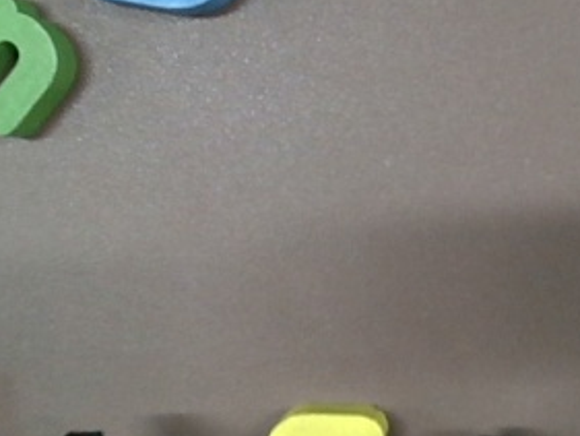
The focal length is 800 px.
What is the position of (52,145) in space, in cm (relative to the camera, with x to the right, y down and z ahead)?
(-5.1, -1.6, 17.6)

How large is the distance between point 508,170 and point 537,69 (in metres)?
0.020

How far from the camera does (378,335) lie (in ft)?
0.531

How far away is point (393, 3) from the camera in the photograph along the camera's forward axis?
0.156 metres

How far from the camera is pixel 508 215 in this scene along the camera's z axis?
154 mm

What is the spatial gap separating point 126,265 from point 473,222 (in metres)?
0.073

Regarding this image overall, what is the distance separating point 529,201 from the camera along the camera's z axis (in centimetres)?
15.3

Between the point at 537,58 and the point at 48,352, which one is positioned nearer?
the point at 537,58

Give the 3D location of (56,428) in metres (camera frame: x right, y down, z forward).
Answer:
(-0.050, 0.046, 0.180)

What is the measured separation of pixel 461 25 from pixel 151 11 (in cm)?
6.4

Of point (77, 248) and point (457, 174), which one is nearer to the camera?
point (457, 174)

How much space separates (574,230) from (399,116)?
4.1 cm

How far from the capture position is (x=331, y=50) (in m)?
0.160

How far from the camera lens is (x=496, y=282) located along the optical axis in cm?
15.6

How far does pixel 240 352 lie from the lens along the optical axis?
0.169 meters

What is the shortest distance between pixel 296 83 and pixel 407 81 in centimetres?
2.3

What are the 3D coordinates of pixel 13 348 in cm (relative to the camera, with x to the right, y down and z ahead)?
(-6.0, 2.8, 18.1)

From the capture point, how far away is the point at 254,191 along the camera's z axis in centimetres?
16.6

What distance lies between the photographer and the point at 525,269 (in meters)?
0.154

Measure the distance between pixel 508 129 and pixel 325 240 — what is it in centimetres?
4.3

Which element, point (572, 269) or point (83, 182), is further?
point (83, 182)
